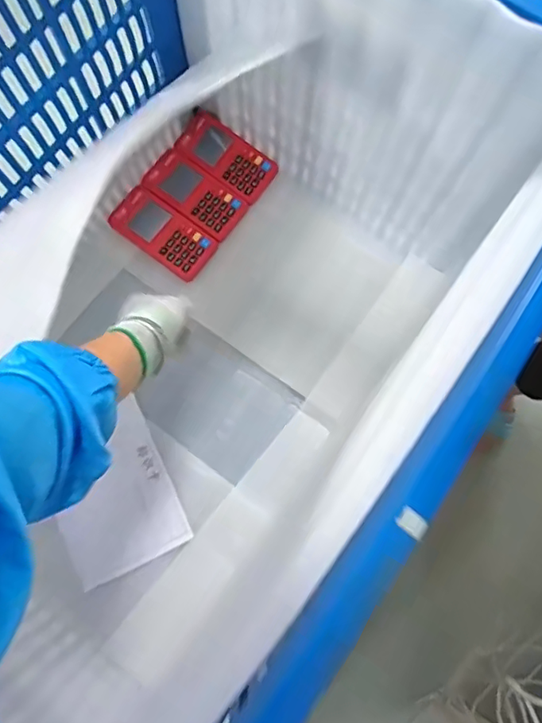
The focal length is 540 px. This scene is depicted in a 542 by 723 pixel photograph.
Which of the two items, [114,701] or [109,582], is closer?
[114,701]

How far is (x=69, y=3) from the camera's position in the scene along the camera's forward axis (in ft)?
1.560

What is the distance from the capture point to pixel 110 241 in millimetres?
708

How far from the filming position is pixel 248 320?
0.716 metres

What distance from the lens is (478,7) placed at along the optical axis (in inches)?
14.69

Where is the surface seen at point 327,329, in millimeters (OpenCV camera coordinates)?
(76, -43, 715)

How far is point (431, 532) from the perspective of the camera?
1.151 metres

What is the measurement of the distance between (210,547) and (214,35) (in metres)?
0.592

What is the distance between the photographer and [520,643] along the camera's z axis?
0.904 metres

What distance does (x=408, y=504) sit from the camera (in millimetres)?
295

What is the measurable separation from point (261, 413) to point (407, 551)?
0.429m

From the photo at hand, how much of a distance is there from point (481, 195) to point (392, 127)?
11.5 centimetres

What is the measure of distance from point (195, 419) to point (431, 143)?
42.6cm

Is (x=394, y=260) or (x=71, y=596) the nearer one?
(x=71, y=596)

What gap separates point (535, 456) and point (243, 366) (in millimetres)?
691

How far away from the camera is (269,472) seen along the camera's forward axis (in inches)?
26.70

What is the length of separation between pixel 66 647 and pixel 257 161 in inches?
24.87

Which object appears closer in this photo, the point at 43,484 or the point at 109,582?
the point at 43,484

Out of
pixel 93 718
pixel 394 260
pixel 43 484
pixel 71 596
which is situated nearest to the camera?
pixel 43 484

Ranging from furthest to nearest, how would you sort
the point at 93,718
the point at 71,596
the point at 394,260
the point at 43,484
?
the point at 394,260
the point at 71,596
the point at 93,718
the point at 43,484

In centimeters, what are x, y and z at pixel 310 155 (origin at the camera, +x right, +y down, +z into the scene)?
(5.1, -26.8, 68.9)

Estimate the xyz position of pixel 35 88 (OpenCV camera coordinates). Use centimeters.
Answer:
(-22.2, -25.7, 50.4)

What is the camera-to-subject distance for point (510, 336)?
0.317 metres
